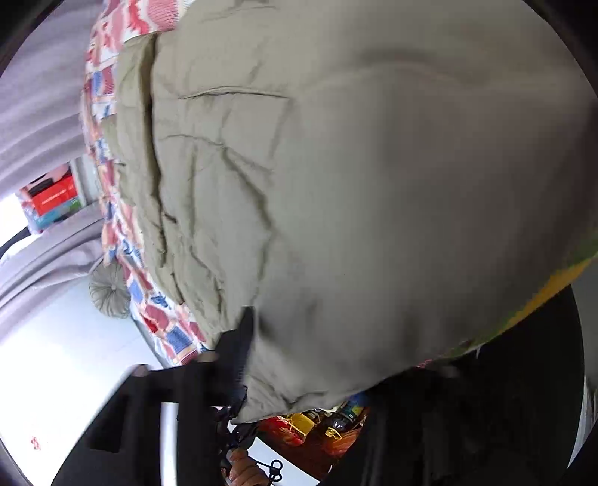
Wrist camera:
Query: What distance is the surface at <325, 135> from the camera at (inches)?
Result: 2.6 in
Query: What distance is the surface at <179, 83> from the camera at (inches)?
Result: 5.1 in
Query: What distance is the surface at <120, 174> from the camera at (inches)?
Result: 14.6 in
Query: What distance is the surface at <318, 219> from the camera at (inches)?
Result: 3.2 in
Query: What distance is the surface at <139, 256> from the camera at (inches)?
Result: 27.0 in
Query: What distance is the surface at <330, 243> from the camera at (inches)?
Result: 3.2 in
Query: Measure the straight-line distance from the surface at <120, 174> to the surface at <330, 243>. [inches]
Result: 20.1 in
